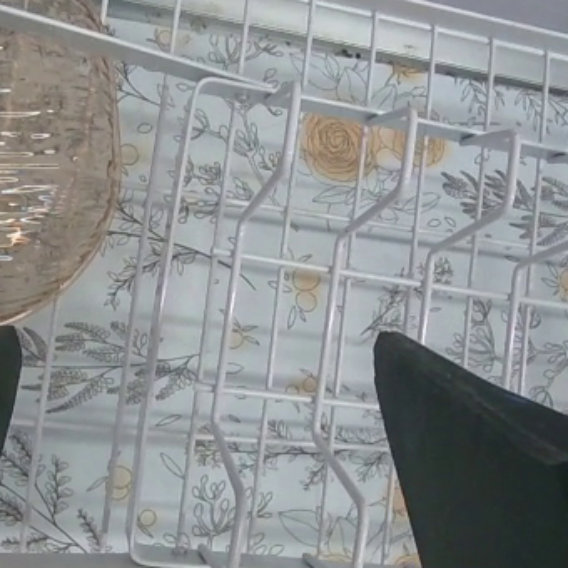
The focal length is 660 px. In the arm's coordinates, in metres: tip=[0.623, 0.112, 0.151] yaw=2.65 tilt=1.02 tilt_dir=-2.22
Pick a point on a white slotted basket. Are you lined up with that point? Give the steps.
White slotted basket: at (197, 502)
Going straight down, the gripper lands at: (124, 344)
Error right in the image ≈ 0.032 m
Error up in the image ≈ -0.064 m
Image right, in the arm's axes = (cos(yaw), sin(yaw)) = (cos(2.65), sin(2.65)) = (-0.882, 0.472)
Image up, in the arm's axes = (-sin(yaw), cos(yaw)) = (-0.472, -0.882)
Move = error right * image right + error up * image up = 0.032 * (-0.882, 0.472) + (-0.064) * (-0.472, -0.882) = (0.002, 0.072) m
New position = tip + move = (0.623, 0.112) + (0.002, 0.072) = (0.625, 0.184) m
Distance to move = sqrt(0.002^2 + 0.072^2) = 0.072 m
Lined up (within 0.02 m)? 0.072 >= 0.02, so no
